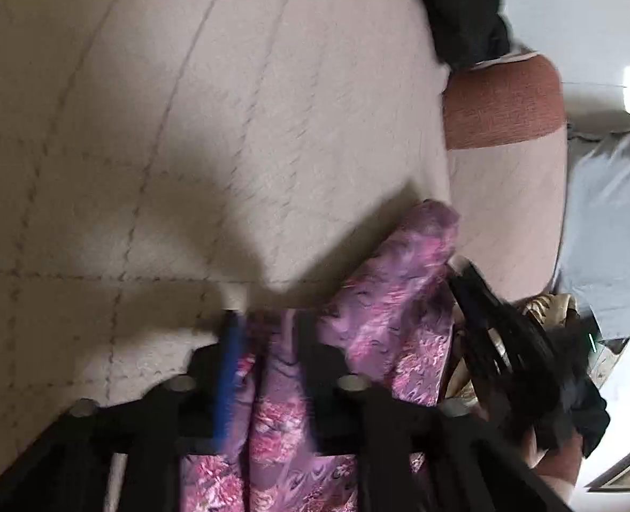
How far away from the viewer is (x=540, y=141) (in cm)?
37.9

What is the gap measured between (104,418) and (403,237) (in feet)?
0.60

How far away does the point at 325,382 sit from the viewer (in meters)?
0.08

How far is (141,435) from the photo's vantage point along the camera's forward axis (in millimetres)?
52

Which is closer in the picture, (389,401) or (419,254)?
(389,401)

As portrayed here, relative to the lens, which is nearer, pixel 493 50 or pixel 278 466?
pixel 278 466

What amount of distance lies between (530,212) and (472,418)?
49.0cm

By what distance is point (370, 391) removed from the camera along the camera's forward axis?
72 mm

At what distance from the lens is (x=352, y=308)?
15.3 centimetres

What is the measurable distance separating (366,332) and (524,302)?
52.1 centimetres

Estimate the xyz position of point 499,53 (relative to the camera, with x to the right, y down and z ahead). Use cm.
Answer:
(22.9, -22.8, 28.7)

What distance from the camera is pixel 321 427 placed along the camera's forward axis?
6.8cm

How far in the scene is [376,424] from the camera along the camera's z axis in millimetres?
61

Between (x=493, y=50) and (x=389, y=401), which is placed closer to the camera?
(x=389, y=401)

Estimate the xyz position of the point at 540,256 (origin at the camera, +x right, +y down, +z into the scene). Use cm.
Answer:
(39.8, 0.7, 47.5)

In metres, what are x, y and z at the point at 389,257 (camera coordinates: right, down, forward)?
(0.043, 0.001, 0.185)

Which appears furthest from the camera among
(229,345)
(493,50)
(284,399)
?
(493,50)

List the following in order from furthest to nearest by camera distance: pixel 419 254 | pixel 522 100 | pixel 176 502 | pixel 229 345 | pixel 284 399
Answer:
1. pixel 522 100
2. pixel 419 254
3. pixel 284 399
4. pixel 229 345
5. pixel 176 502

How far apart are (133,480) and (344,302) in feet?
0.40

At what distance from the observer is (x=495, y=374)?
23.7 cm

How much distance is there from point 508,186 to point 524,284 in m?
0.19

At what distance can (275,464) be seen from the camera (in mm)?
117

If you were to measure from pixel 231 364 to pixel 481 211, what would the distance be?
18.59 inches
